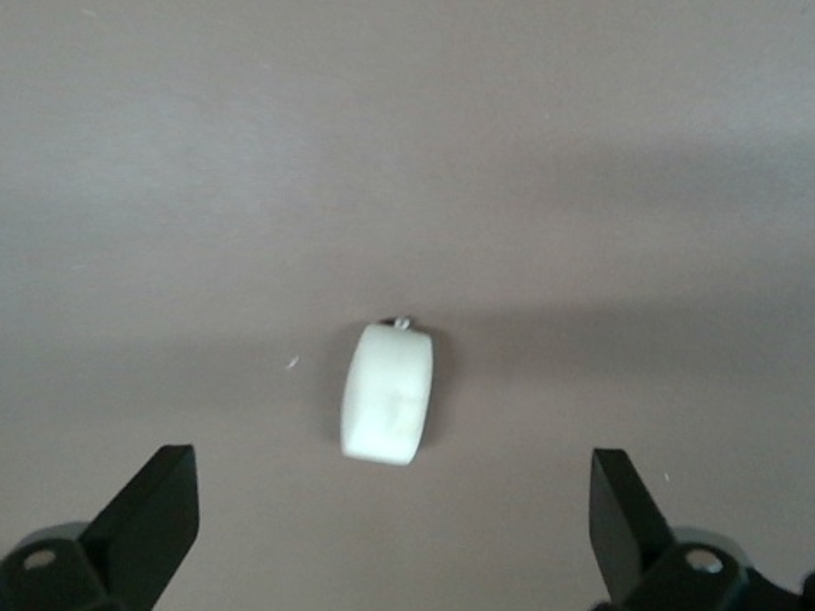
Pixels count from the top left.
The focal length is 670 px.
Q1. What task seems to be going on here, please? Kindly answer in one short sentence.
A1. The gripper seems to be getting ready to pick up a small white object.

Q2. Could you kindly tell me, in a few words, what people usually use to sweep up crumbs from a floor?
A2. A broom and dustpan.

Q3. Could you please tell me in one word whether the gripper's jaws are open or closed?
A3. Open

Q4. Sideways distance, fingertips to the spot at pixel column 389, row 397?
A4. 11 mm left

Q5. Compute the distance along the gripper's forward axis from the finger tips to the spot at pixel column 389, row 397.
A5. 136 mm

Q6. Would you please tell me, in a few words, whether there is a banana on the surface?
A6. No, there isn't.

